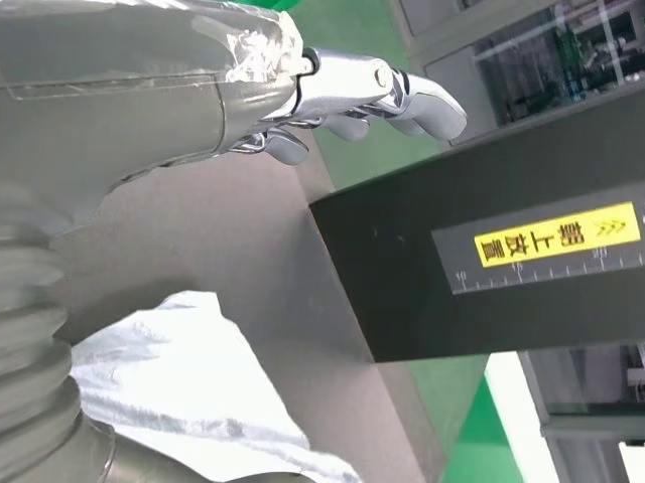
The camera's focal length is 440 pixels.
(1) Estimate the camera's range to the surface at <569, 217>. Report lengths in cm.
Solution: Approximately 23.2 cm.
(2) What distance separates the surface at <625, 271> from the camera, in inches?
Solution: Around 8.8 in.
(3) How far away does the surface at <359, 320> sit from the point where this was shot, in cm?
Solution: I'd say 34.4 cm.
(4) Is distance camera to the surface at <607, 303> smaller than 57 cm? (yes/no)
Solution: yes
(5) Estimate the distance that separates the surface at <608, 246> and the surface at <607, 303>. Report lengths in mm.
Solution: It comes to 35 mm.
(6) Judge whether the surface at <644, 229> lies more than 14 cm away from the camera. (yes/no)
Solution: yes
